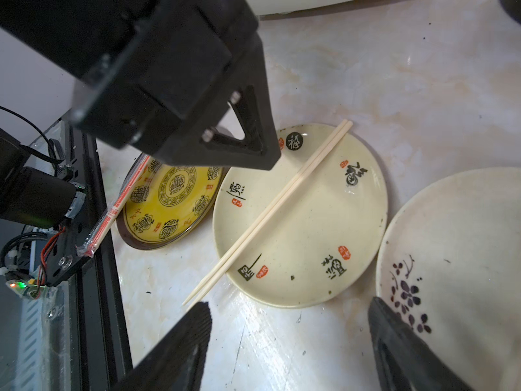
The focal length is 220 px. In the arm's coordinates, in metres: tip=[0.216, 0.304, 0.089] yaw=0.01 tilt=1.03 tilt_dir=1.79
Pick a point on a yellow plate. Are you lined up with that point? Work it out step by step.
Yellow plate: at (169, 204)
Where the gripper would land, going straight down: (324, 319)
Offset right in the picture ≈ -0.172 m
Offset up in the picture ≈ 0.109 m
Picture right, in the arm's axes = (cos(yaw), sin(yaw)) = (cos(0.01), sin(0.01)) = (1.000, 0.010)
Picture up, in the arm's axes = (-sin(yaw), cos(yaw)) = (-0.010, 1.000)
Move = offset right × picture right + offset up × picture up = -0.172 × (1.000, 0.010) + 0.109 × (-0.010, 1.000) = (-0.173, 0.107) m
Goal = tip + move = (0.216, 0.304) + (-0.173, 0.107) = (0.043, 0.411) m
Distance to move = √((-0.173)² + 0.107²) = 0.203 m
Lined up (within 0.02 m)? 0.203 ≥ 0.02, so no
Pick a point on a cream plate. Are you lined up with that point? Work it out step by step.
Cream plate: at (314, 249)
Where the gripper would land, going straight down: (324, 319)
Offset right in the picture ≈ -0.004 m
Offset up in the picture ≈ 0.046 m
Picture right, in the arm's axes = (cos(yaw), sin(yaw)) = (cos(0.01), sin(0.01)) = (1.000, 0.010)
Picture up, in the arm's axes = (-sin(yaw), cos(yaw)) = (-0.010, 1.000)
Move = offset right × picture right + offset up × picture up = -0.004 × (1.000, 0.010) + 0.046 × (-0.010, 1.000) = (-0.004, 0.046) m
Goal = tip + move = (0.216, 0.304) + (-0.004, 0.046) = (0.212, 0.350) m
Distance to move = √((-0.004)² + 0.046²) = 0.046 m
Lined up (within 0.02 m)? 0.046 ≥ 0.02, so no
